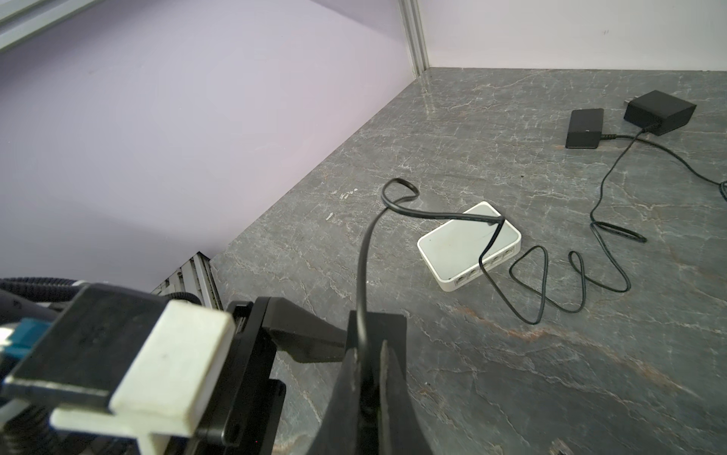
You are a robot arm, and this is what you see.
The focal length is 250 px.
- Find how much deeper pixel (x=559, y=253) is than pixel (x=657, y=345) in this image. [centimeters] Round it.
- 7 cm, approximately.
- What's the depth of pixel (x=383, y=217) in this frame (centimeters)? Round it.
- Approximately 41 cm.
- Which one is more distant from the lens: pixel (x=251, y=200) or pixel (x=127, y=165)?
- That's pixel (x=251, y=200).
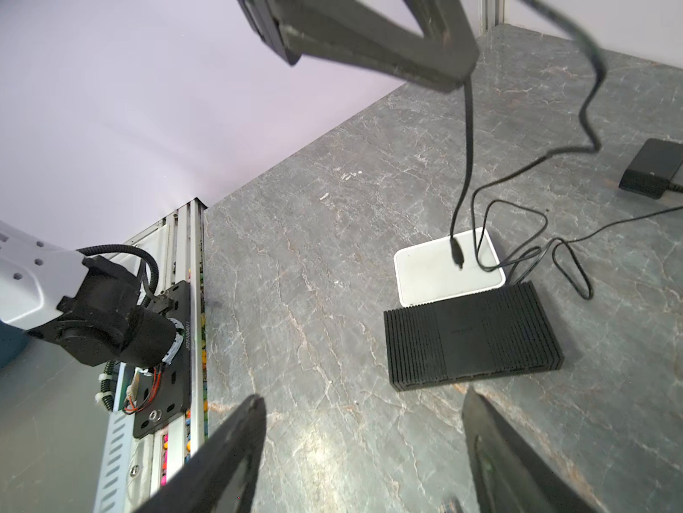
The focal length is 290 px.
- Find how much deeper pixel (x=69, y=155) is than pixel (x=672, y=188) in this image. [centimeters] Round it.
- 26 cm, approximately.
- What's the depth of pixel (x=45, y=454) in this frame (centimeters)? Round it.
- Approximately 41 cm.
- Which one is more distant from the lens: pixel (x=393, y=478) or pixel (x=497, y=57)?
- That's pixel (x=497, y=57).
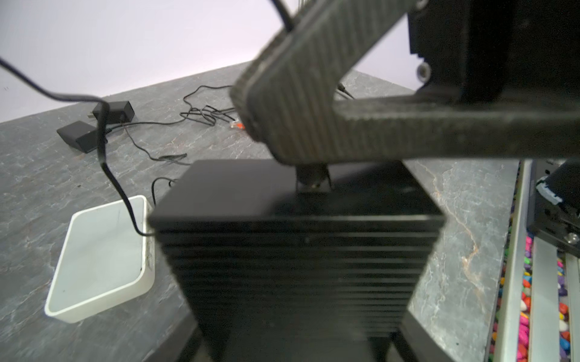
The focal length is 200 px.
- Find how much deeper pixel (x=188, y=147) is than pixel (x=109, y=242) in this image. [centimeters] Round it.
- 14 cm, approximately.
- What's the depth of pixel (x=53, y=172) in this frame (centimeters)? Round it.
- Approximately 29 cm.
- Which one is more distant from the lens: pixel (x=133, y=161) or pixel (x=200, y=112)?
- That's pixel (x=200, y=112).
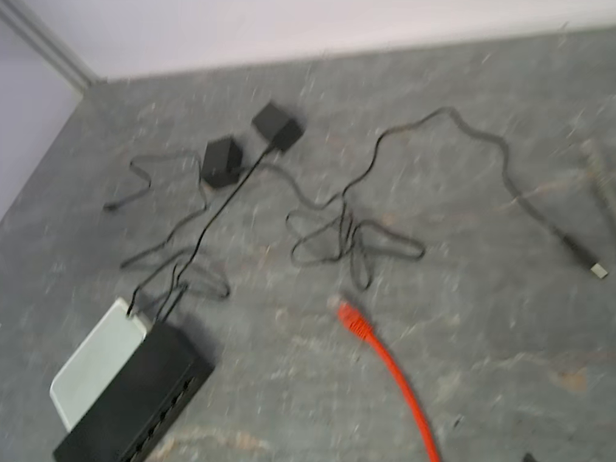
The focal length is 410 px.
- Find how much deeper pixel (x=350, y=360) is than pixel (x=565, y=391) in this image. [centimeters] Round it.
- 7 cm, approximately.
- What's the depth of pixel (x=70, y=323) in this frame (centimeters)? Round it.
- Approximately 49 cm.
- Which one is more distant from the lens: pixel (x=238, y=262) or pixel (x=44, y=287)?
- That's pixel (x=44, y=287).
